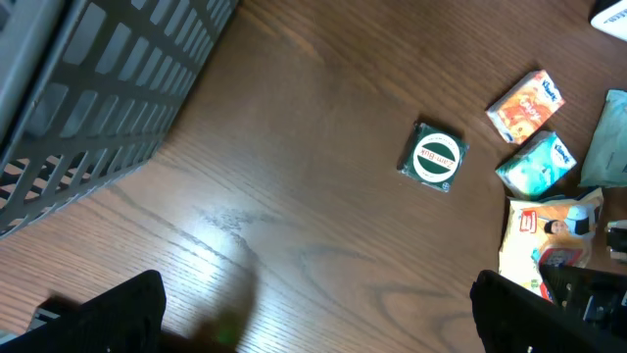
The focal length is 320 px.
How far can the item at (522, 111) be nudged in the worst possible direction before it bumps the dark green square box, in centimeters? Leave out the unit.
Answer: 4.4
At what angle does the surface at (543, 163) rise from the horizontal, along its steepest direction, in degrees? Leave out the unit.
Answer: 3
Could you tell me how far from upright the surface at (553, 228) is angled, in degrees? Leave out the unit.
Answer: 83
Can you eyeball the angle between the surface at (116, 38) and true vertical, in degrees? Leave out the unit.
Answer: 7
